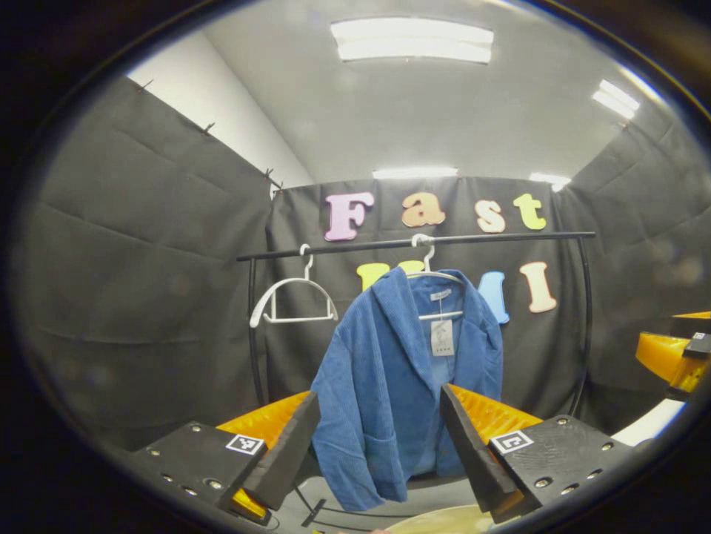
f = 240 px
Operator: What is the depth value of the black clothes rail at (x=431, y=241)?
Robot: ~51.6 cm
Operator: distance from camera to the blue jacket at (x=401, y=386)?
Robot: ~39.0 cm
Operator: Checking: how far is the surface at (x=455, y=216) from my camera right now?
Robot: ~117.1 cm
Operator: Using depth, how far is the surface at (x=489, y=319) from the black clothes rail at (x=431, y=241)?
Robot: ~25.8 cm
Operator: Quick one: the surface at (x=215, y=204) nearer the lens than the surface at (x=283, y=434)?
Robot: no
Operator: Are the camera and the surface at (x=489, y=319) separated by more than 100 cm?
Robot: no
